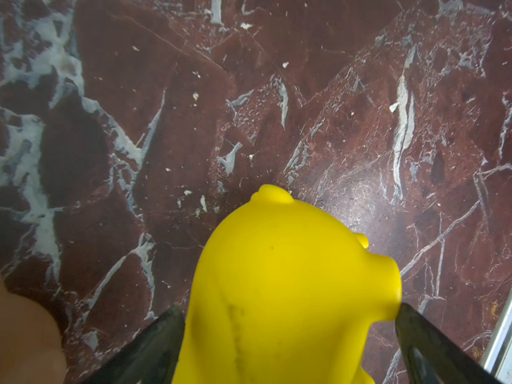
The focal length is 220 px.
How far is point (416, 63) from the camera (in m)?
0.19
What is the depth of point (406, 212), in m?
0.20
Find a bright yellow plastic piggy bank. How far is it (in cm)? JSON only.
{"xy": [292, 291], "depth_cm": 8.6}
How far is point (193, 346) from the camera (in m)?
0.09
